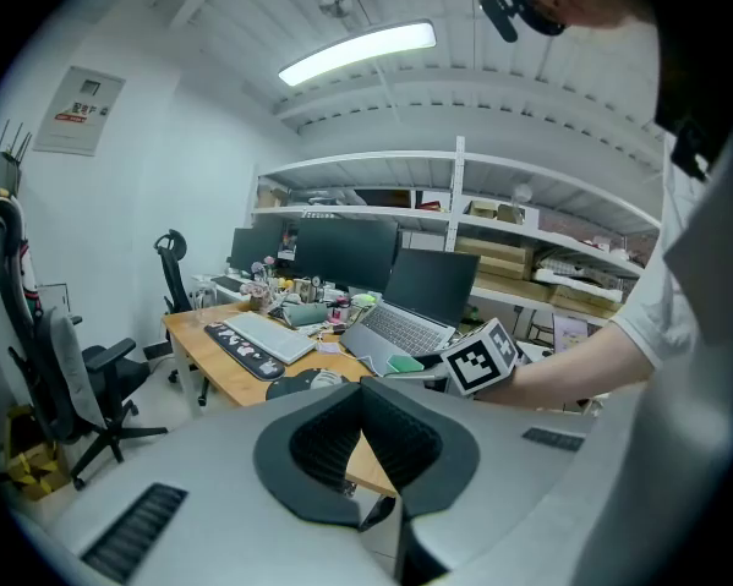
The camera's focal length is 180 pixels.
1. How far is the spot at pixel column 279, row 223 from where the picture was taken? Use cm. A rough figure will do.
196
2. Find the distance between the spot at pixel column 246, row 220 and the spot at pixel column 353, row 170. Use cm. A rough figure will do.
122
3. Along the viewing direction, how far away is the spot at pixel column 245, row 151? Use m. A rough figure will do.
1.40
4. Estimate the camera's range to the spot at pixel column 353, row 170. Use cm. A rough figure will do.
144
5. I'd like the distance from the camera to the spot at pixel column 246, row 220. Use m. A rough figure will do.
1.67
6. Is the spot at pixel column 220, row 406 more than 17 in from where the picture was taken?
yes
